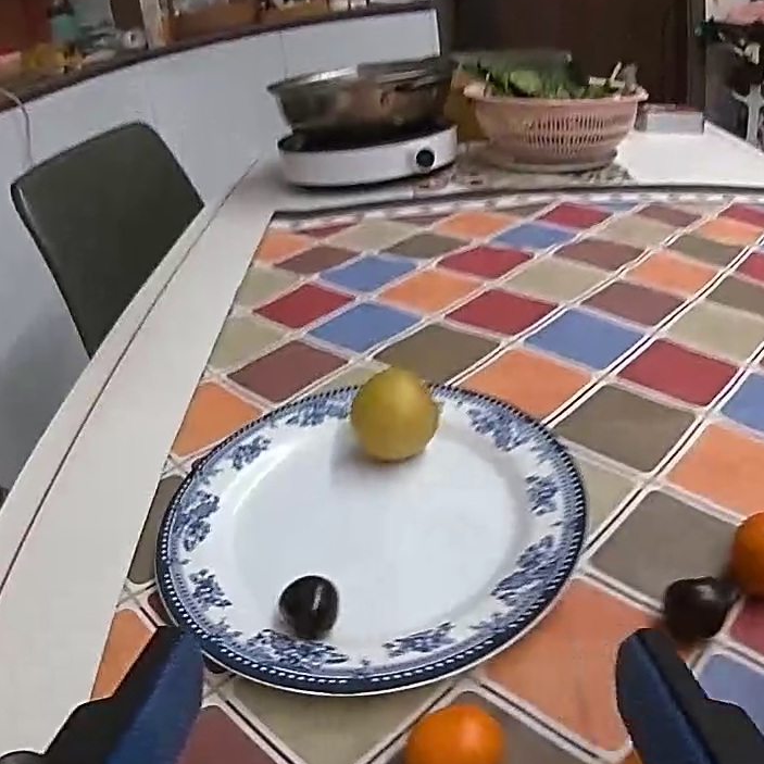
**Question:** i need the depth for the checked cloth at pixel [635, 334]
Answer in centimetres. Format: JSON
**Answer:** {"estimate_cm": 46.2}

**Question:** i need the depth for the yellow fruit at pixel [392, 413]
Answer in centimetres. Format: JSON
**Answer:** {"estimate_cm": 35.3}

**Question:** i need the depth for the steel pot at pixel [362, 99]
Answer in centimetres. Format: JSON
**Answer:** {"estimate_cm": 74.2}

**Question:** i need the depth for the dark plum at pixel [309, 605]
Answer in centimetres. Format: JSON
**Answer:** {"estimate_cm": 27.5}

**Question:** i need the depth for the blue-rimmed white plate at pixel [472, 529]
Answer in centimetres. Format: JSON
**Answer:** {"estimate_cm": 32.7}

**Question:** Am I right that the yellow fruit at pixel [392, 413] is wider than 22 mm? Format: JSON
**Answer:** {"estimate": true}

